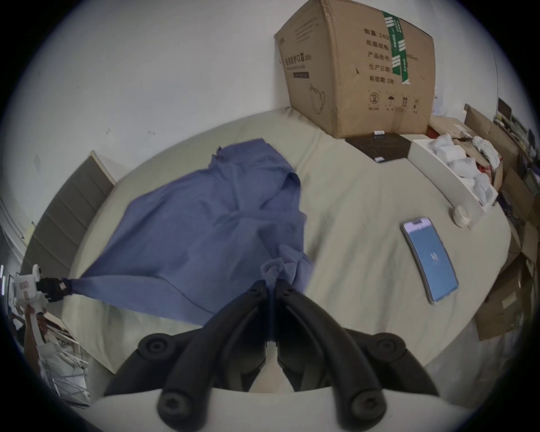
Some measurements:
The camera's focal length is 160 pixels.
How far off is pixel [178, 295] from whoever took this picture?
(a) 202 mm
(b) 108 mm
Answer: (a)
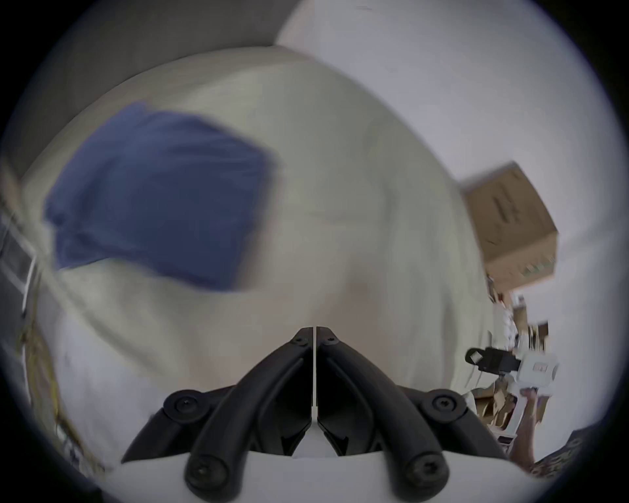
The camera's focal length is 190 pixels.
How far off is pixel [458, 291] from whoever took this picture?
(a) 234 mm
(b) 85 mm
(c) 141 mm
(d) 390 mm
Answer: (d)
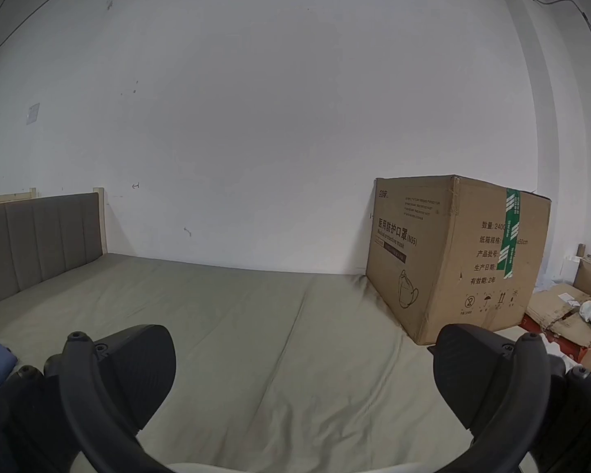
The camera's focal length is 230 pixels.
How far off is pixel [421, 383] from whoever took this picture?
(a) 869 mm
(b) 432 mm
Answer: (b)
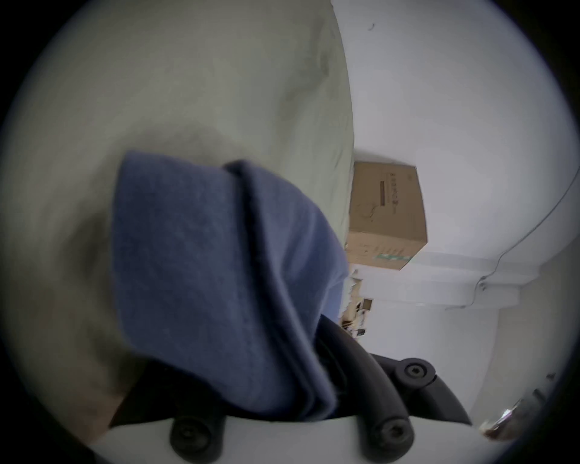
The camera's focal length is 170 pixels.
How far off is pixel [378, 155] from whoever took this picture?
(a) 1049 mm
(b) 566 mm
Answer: (a)
